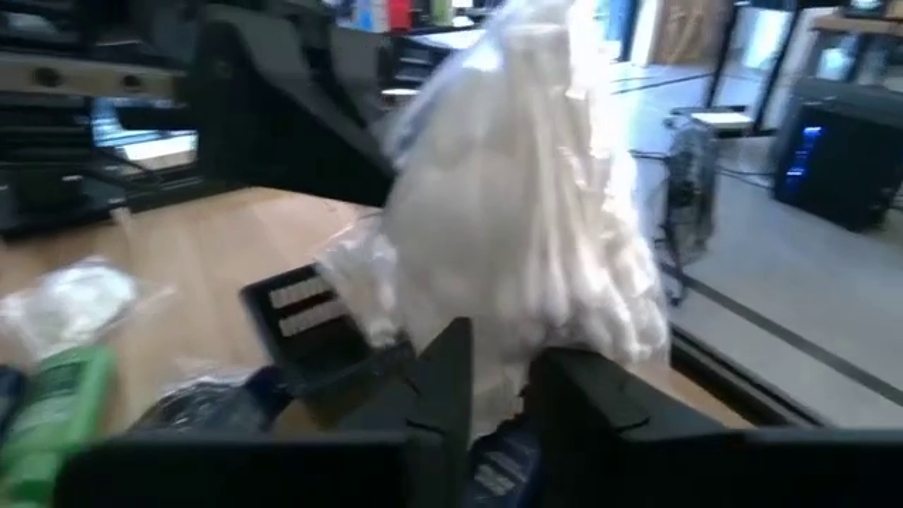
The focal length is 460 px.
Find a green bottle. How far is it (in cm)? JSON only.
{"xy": [54, 424], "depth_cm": 25.2}
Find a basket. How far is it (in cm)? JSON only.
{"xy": [328, 360], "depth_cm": 31.8}
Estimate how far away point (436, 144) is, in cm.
10.9
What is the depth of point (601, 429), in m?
0.065
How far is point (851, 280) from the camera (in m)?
1.820
